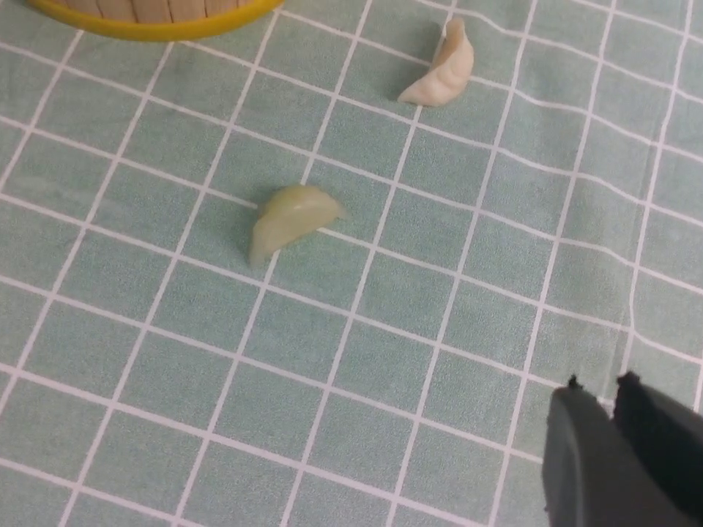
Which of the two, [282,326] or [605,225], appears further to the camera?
[605,225]

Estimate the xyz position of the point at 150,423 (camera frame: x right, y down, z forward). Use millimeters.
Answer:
(-96, 77, 315)

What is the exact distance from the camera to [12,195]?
1.108 ft

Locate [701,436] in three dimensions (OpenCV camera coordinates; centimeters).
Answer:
(4.8, 2.4, 9.3)

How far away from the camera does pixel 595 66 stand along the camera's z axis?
40.6cm

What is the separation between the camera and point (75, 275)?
330mm

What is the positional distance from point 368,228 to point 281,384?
95mm

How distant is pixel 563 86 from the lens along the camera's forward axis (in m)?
0.40

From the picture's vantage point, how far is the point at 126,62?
36.7cm

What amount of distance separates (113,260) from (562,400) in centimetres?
27.7

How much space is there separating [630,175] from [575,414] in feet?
1.06

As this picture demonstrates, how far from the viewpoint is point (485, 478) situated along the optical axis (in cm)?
32.7

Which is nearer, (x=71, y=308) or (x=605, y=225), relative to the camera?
(x=71, y=308)

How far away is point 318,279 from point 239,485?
109 mm

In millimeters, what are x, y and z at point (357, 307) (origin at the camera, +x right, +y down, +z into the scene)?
(3, 23, 344)

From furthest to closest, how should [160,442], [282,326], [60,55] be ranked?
[60,55] → [282,326] → [160,442]

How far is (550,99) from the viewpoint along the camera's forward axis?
0.40 metres

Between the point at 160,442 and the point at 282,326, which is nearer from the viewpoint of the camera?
the point at 160,442

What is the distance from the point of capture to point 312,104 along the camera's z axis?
37.5 cm

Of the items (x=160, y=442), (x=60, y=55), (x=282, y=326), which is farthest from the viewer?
(x=60, y=55)

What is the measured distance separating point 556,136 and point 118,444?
28.9 centimetres

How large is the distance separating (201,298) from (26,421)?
9.8 cm

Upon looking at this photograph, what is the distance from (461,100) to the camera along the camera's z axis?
0.39m
